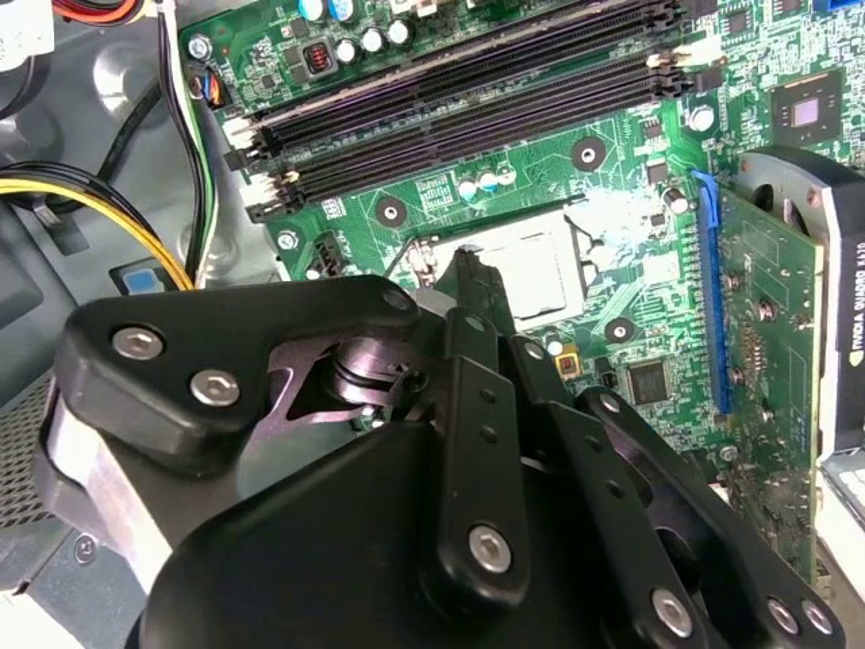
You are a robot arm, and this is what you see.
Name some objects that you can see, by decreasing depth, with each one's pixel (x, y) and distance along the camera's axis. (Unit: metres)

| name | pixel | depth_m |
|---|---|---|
| black cable | [115, 157] | 0.211 |
| black cable | [195, 252] | 0.207 |
| green motherboard | [592, 229] | 0.205 |
| yellow cable | [176, 272] | 0.199 |
| black cable | [87, 183] | 0.167 |
| black cable | [37, 68] | 0.131 |

